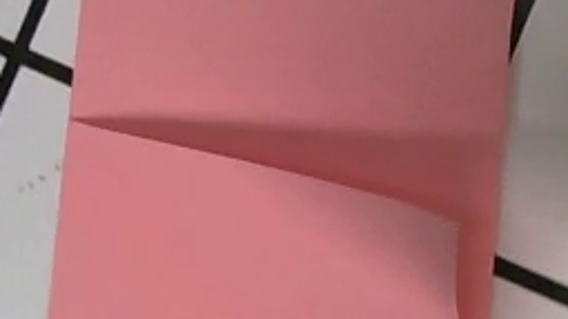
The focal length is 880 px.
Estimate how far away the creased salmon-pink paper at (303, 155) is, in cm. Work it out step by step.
Physical span ≈ 9.4 cm
Edge pixels: (70, 135), (499, 172)
Span in pixels = sqrt((499 - 70)^2 + (172 - 135)^2) = 431 px
Distance = focal length * physical span / span in pixels = 880 * 9.4 / 431 = 19.2 cm
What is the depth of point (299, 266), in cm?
18.4
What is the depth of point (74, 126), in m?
0.194
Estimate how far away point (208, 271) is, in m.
0.187
